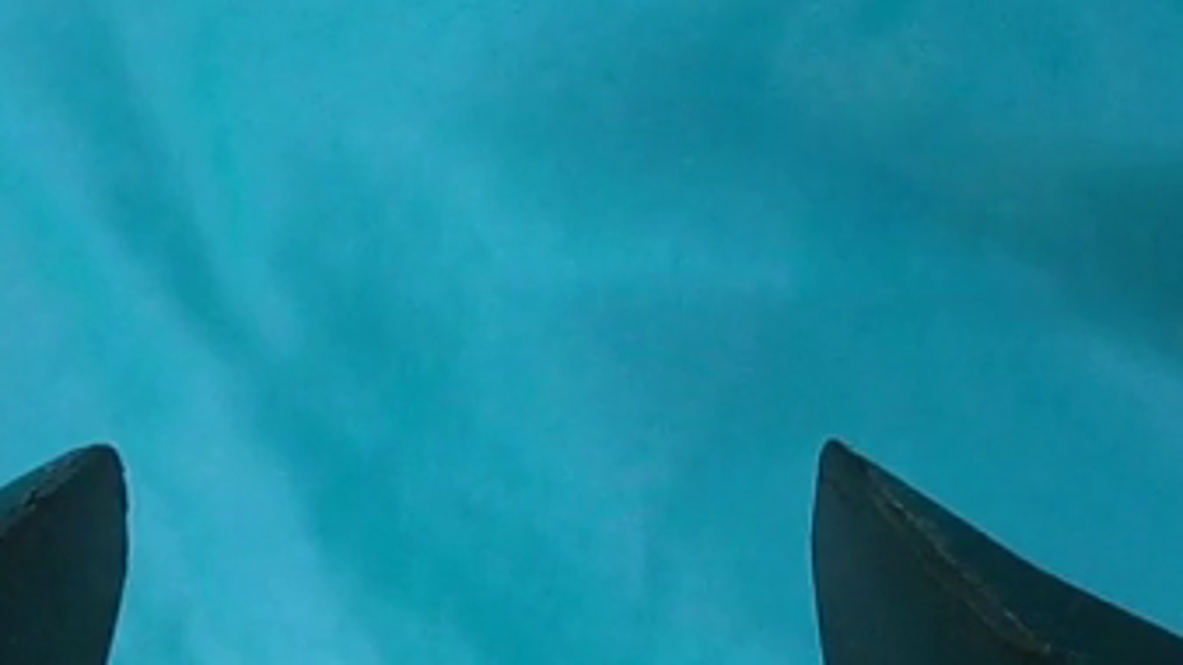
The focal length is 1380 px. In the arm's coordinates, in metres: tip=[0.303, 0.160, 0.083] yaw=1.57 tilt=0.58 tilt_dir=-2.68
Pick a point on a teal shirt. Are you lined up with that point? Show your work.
Teal shirt: at (449, 15)
Spot straight below the gripper: (614, 275)
Offset right in the picture ~ -0.025 m
Offset up in the picture ~ 0.039 m
Picture right, in the arm's axes = (cos(yaw), sin(yaw)) = (cos(1.57), sin(1.57)) = (0.001, 1.000)
Picture up, in the arm's axes = (-sin(yaw), cos(yaw)) = (-1.000, 0.001)
Move = offset right * picture right + offset up * picture up = -0.025 * (0.001, 1.000) + 0.039 * (-1.000, 0.001) = (-0.039, -0.025) m
Target = tip + move = (0.303, 0.160) + (-0.039, -0.025) = (0.264, 0.135) m
Distance to move = sqrt((-0.039)**2 + (-0.025)**2) = 0.046 m
Lined up (within 0.02 m)? 0.046 >= 0.02, so no
